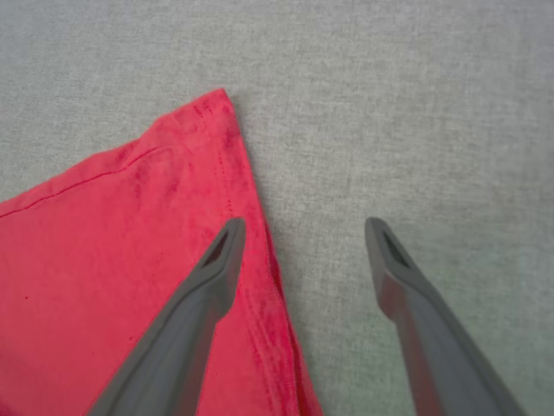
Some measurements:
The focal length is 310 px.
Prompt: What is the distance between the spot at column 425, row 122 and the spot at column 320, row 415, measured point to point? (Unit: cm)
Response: I get 12.9 centimeters.

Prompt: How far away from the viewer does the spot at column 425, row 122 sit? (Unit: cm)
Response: The depth is 12.9 centimeters.

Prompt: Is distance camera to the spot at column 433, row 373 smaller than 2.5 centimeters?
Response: no

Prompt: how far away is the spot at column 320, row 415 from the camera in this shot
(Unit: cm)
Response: 11.6 centimeters, roughly.

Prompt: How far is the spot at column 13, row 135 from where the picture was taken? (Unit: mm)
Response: Depth: 198 millimeters.

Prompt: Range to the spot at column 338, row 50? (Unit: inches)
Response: It's roughly 5.8 inches from the lens.

